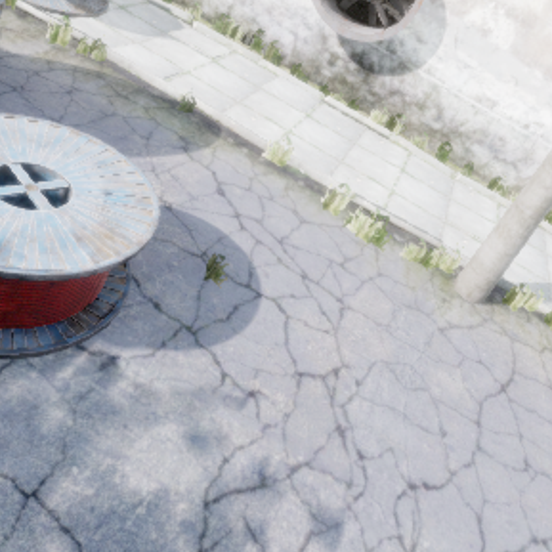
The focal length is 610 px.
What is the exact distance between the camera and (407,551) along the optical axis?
207 inches

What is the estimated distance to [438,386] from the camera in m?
6.84

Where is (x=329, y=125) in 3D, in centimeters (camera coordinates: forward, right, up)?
(1095, 100, 281)

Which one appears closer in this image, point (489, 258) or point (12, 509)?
point (12, 509)

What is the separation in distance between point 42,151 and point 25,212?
892 mm

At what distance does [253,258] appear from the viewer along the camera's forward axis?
721 centimetres

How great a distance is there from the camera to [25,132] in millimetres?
5758

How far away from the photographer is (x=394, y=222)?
29.7 ft

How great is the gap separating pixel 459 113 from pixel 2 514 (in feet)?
32.8

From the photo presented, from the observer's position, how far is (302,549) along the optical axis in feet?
16.3

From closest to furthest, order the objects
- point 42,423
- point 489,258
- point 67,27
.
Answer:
point 42,423 < point 489,258 < point 67,27

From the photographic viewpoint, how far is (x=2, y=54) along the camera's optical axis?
8293mm

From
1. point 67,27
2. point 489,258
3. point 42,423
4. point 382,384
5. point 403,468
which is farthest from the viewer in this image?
point 67,27

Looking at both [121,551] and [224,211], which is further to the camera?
[224,211]

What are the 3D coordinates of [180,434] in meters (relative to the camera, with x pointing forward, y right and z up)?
(5.25, -0.70, -1.18)

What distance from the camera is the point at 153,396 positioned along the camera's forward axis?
5.41 m

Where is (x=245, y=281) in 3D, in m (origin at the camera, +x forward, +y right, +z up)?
(6.87, -0.29, -0.01)

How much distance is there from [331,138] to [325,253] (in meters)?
3.44

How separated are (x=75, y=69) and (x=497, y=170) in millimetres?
7993

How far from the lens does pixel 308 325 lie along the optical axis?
22.1ft

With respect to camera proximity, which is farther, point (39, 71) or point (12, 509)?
point (39, 71)

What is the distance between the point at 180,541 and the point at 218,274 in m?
2.64

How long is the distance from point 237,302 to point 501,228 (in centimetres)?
365
